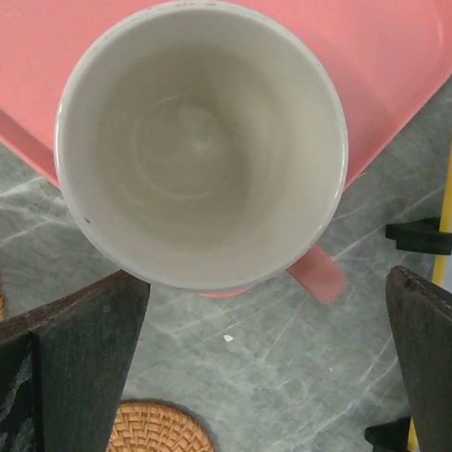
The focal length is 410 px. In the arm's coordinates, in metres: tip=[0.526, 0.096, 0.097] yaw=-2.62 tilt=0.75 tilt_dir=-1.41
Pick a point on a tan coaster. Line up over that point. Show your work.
Tan coaster: at (153, 428)
Going straight down, the gripper lands at: (225, 231)
Error right in the picture ≈ -0.044 m
Error up in the picture ≈ -0.113 m
Picture right, in the arm's axes = (cos(yaw), sin(yaw)) = (cos(-2.62), sin(-2.62)) = (-0.867, -0.498)
Picture up, in the arm's axes = (-sin(yaw), cos(yaw)) = (0.498, -0.867)
Move = error right · picture right + error up · picture up = -0.044 · (-0.867, -0.498) + (-0.113) · (0.498, -0.867) = (-0.018, 0.120) m
Goal = tip + move = (0.526, 0.096) + (-0.018, 0.120) = (0.508, 0.216) m
Distance to move = √((-0.018)² + 0.120²) = 0.121 m
Lined up before the move (within 0.02 m)? 0.121 ≥ 0.02, so no
